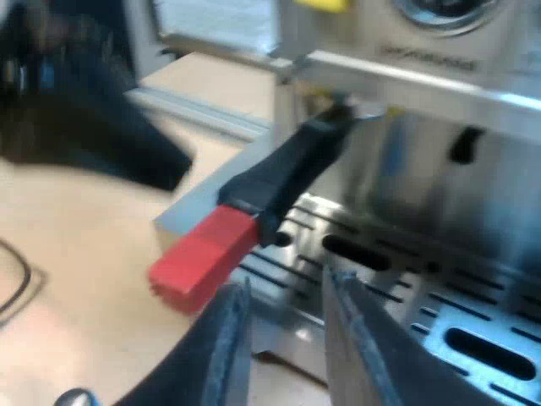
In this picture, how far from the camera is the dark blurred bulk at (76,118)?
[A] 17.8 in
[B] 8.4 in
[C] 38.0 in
B
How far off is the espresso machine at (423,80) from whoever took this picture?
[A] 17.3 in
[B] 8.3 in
B
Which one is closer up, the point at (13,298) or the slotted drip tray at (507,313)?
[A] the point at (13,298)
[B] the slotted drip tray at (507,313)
B
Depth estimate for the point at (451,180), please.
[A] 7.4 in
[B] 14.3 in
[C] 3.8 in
B
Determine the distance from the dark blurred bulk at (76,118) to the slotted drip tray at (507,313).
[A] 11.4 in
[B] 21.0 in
A
